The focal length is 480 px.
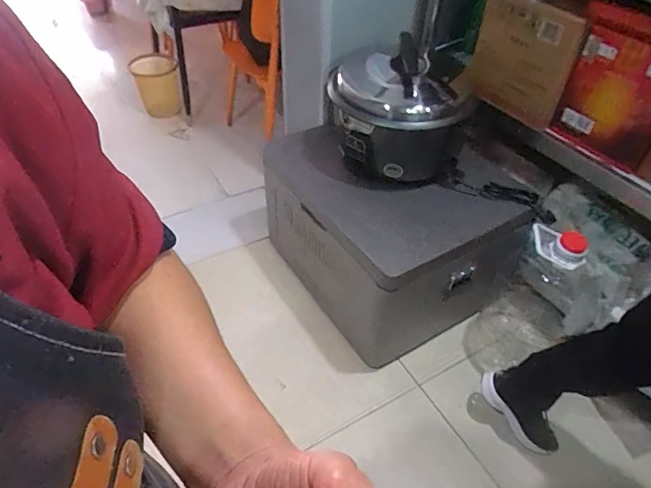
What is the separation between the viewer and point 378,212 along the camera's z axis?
1.367m

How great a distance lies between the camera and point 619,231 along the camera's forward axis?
137.6 centimetres

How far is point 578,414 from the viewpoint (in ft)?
4.439

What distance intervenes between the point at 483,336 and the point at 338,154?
2.404 ft

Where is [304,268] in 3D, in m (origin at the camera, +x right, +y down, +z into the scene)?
(-0.064, 0.077, 1.498)

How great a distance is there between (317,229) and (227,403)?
1095mm

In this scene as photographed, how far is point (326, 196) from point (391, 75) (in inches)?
15.15

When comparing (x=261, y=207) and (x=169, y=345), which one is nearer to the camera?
(x=169, y=345)

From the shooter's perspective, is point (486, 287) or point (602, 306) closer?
point (602, 306)

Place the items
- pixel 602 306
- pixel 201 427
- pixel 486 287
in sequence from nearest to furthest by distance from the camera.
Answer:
1. pixel 201 427
2. pixel 602 306
3. pixel 486 287

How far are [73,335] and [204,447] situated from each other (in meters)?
0.113

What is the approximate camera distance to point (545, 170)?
1.547 metres

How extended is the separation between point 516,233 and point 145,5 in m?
1.568

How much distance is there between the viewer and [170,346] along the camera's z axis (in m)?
0.292

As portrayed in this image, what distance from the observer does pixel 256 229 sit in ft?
5.635

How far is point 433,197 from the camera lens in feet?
4.422

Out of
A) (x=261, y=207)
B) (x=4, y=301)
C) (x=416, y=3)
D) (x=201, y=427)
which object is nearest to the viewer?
(x=4, y=301)

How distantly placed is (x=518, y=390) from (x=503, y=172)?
0.625 metres

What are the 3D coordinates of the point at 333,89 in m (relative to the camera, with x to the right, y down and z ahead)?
(0.023, -0.419, 1.297)

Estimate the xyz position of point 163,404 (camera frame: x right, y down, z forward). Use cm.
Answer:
(-9.3, 9.2, 27.4)

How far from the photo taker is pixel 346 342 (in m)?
1.526

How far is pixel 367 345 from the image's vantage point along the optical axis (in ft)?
4.935
